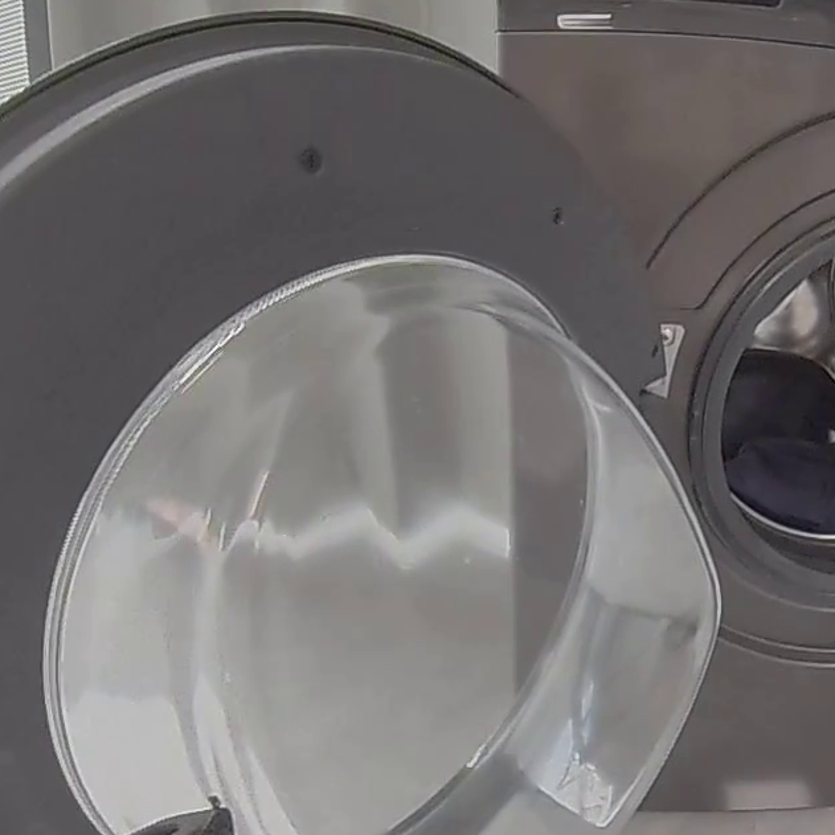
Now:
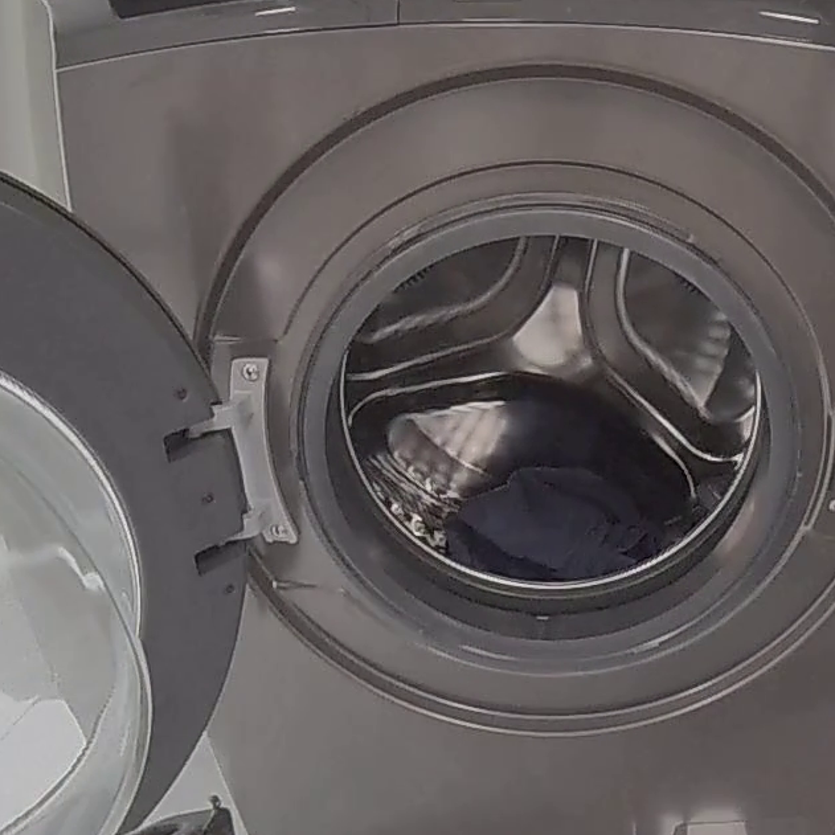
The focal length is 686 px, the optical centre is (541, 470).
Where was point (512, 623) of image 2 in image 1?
[814, 569]
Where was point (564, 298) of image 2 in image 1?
[805, 290]
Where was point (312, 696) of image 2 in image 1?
hidden
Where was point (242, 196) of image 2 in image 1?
[692, 176]
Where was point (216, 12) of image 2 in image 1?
[688, 7]
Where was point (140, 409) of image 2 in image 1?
[629, 366]
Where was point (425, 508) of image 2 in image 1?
hidden
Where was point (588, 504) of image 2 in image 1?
[827, 468]
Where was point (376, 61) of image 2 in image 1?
[828, 76]
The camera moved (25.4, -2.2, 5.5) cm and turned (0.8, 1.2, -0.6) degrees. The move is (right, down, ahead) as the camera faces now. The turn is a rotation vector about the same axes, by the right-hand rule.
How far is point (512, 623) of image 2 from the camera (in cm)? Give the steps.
In image 1: (814, 569)
Lens distortion: too large to triangulate
Estimated depth ~ 50.8 cm
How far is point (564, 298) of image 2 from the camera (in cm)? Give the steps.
In image 1: (805, 290)
Lens distortion: too large to triangulate
Estimated depth ~ 65.5 cm
